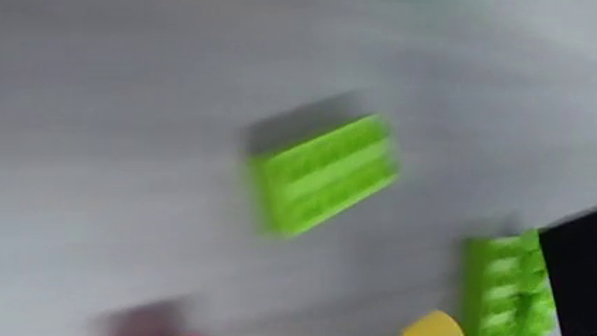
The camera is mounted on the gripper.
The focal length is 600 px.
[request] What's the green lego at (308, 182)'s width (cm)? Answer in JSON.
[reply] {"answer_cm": 3.1}
